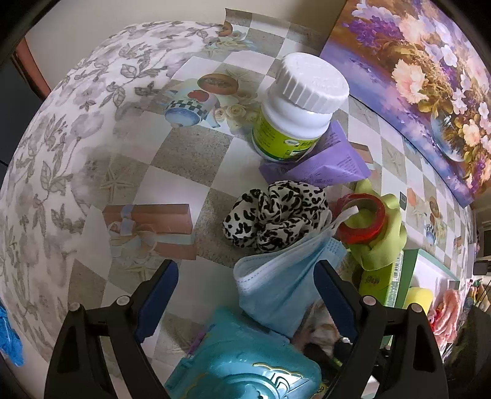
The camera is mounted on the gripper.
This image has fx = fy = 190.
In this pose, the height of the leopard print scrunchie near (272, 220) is 4.5 centimeters.
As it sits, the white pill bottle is 10.2 centimeters tall.
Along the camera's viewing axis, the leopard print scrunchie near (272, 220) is 13.4 centimeters out.
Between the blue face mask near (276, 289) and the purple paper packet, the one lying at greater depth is the purple paper packet.
